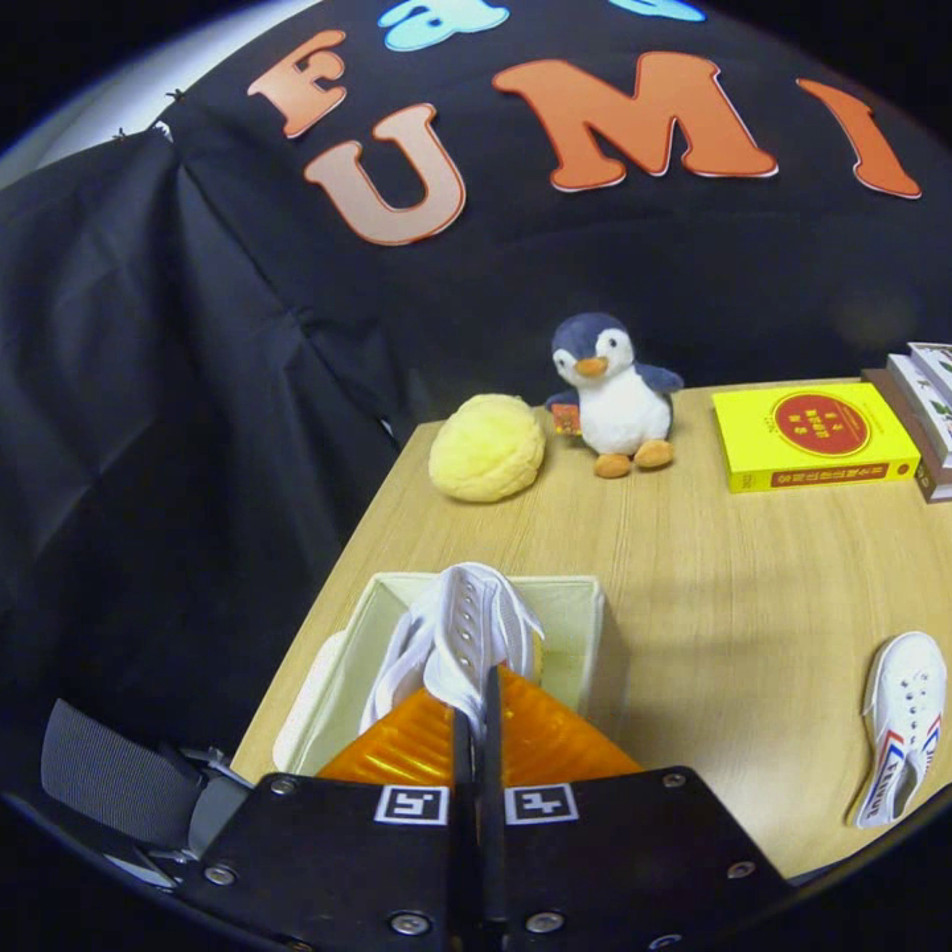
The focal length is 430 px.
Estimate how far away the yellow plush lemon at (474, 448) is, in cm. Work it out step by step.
Actual size ≈ 15.0 cm
Opposite edges: (431, 448), (544, 448)
Size in pixels = 544 − 431 = 113 px
Distance from the camera = focal length × actual size / size in pixels = 430 × 15.0 / 113 = 57.1 cm
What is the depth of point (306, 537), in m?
1.029
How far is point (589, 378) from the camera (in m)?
0.496
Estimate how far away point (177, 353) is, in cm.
73.8
